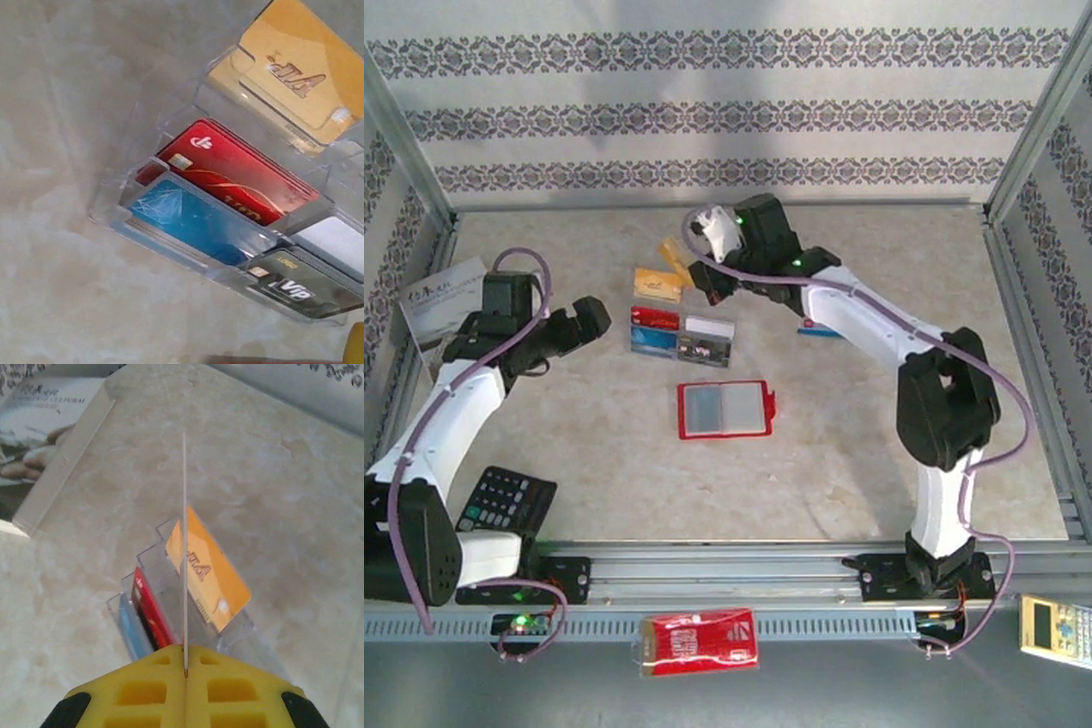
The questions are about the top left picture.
- the red card at (x=231, y=174) horizontal side vs hand: Right
- the black card at (x=303, y=291) horizontal side vs hand: Right
- the blue card at (x=192, y=219) horizontal side vs hand: Right
